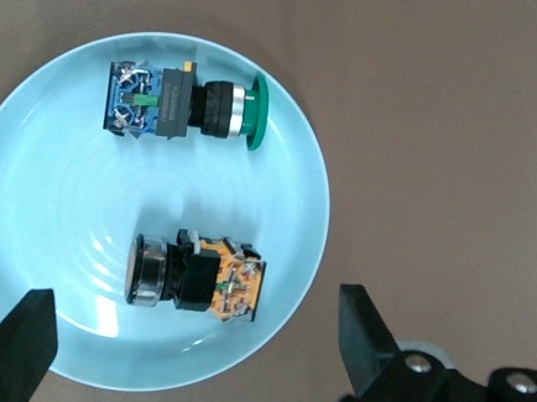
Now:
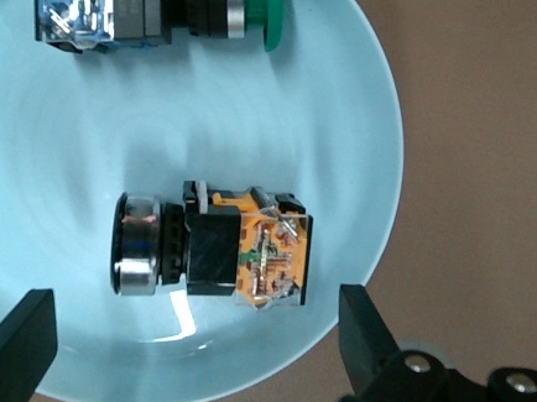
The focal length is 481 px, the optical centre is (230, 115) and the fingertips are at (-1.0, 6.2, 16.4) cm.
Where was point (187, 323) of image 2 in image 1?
[171, 329]
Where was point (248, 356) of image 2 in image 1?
[209, 356]
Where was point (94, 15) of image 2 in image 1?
[144, 117]
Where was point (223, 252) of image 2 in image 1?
[206, 281]
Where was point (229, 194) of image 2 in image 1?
[209, 241]
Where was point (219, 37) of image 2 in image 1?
[220, 137]
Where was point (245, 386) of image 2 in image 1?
[203, 378]
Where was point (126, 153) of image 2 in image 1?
[141, 205]
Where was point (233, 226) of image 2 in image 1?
[214, 265]
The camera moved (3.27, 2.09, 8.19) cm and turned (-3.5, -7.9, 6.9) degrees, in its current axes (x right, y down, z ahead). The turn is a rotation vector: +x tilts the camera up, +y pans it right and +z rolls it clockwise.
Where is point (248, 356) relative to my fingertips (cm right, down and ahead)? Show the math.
Same point in image 1: (209, 356)
Lens distortion: small
Without the rotation = (209, 356) rotated by (3.5, 7.9, -6.9) degrees = (302, 319)
Disparity in x = 302 − 248 = 54 px
Pixels from centre = 302 − 230 = 72 px
Depth = (focal length × move right − pixels from centre × move ahead) ÷ disparity = (481 × 3.27 − 72 × 8.19) ÷ 54 = (1572.87 − 589.68) ÷ 54 = 983.19 ÷ 54 = 18.2 cm
Right of the camera = (x − centre x) × depth ÷ focal length = (248 − 230) × 18.2 ÷ 481 = 0.7 cm
Down from the camera = (y − centre y) × depth ÷ focal length = (356 − 115) × 18.2 ÷ 481 = 9.1 cm
Offset = (right, down, depth) − fingertips = (0.7, 9.1, 18.2) − (-1.0, 6.2, 16.4) = (1.7, 2.9, 1.8) cm
Would the fingertips close on that exact spot? no
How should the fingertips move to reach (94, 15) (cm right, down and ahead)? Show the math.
Same point in image 1: (144, 117)
Lens distortion: small
Without the rotation = (144, 117) rotated by (3.5, 7.9, -6.9) degrees = (210, 94)
Disparity in x = 210 − 94 = 116 px
Pixels from centre = 210 − 230 = -20 px
Depth = (focal length × move right − pixels from centre × move ahead) ÷ disparity = (481 × 3.27 − (-20) × 8.19) ÷ 116 = (1572.87 − (-163.8)) ÷ 116 = 1736.67 ÷ 116 = 15.0 cm
Right of the camera = (x − centre x) × depth ÷ focal length = (94 − 230) × 15.0 ÷ 481 = -4.2 cm
Down from the camera = (y − centre y) × depth ÷ focal length = (15 − 115) × 15.0 ÷ 481 = -3.1 cm
Offset = (right, down, depth) − fingertips = (-4.2, -3.1, 15.0) − (-1.0, 6.2, 16.4) = (-3.2, -9.3, -1.4) cm
Would the fingertips close on that exact spot? no
